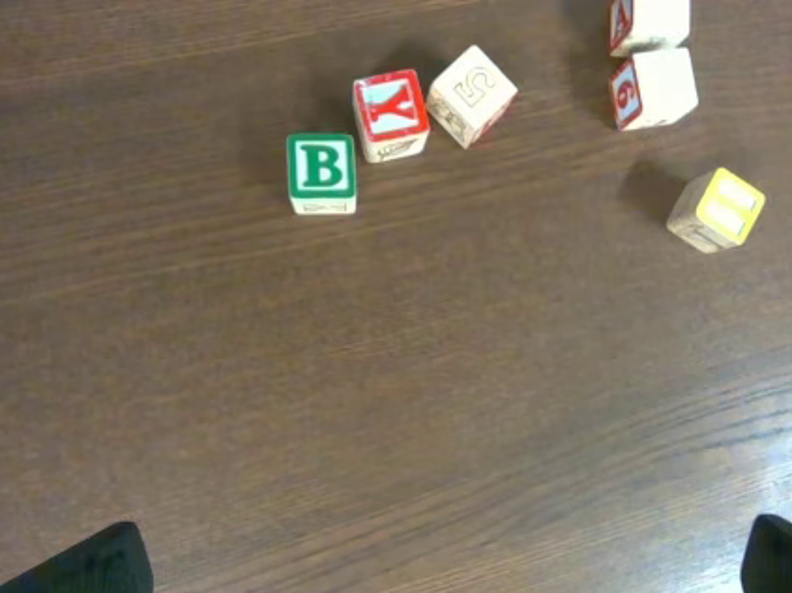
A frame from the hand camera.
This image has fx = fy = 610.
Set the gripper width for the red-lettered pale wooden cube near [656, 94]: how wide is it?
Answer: 1.5 in
